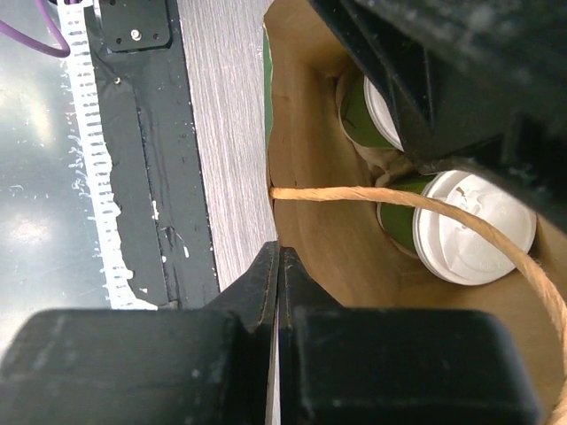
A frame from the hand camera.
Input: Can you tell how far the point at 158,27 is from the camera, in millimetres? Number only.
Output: 374
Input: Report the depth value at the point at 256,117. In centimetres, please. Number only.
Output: 39.2
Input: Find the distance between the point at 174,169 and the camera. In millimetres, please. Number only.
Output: 393
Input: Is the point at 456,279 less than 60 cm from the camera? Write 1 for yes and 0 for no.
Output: 1
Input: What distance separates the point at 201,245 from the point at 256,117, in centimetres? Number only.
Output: 16.0
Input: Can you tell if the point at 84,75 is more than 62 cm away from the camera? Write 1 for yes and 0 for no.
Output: 0
